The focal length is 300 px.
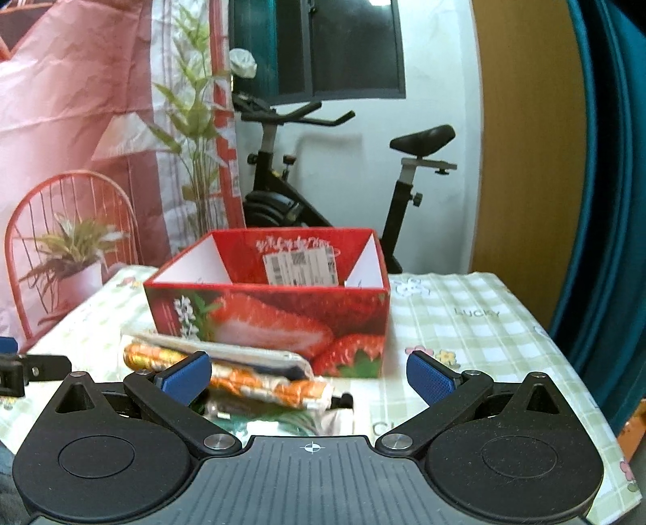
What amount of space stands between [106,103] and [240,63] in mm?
1047

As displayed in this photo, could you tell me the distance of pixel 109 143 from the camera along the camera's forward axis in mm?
612

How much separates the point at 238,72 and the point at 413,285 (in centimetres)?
150.1

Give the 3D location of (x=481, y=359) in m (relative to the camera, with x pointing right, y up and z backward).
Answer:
(0.244, -0.109, -0.365)

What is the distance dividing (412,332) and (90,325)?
0.60 metres

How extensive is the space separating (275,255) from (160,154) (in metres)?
0.58

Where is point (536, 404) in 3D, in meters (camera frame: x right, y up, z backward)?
(0.070, -0.038, -0.067)

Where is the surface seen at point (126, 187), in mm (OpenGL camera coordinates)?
(-511, 266, -704)

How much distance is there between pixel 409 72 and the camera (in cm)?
104.7

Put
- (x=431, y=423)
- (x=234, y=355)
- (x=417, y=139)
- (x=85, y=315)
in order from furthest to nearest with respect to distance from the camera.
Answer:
(x=417, y=139) → (x=85, y=315) → (x=234, y=355) → (x=431, y=423)

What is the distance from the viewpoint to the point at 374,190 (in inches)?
52.79

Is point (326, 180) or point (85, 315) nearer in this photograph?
point (85, 315)

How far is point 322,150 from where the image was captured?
1367mm

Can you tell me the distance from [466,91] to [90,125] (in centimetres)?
135.6

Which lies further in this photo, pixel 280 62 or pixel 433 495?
pixel 280 62

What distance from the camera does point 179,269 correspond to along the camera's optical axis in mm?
433

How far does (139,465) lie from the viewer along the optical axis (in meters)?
0.04

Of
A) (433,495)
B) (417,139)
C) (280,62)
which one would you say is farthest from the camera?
(280,62)

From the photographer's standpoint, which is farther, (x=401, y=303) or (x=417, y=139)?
(x=417, y=139)

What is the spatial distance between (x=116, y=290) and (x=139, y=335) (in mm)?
484

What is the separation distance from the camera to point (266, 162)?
1196mm

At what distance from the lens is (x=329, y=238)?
52.3 cm

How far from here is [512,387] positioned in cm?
7.5
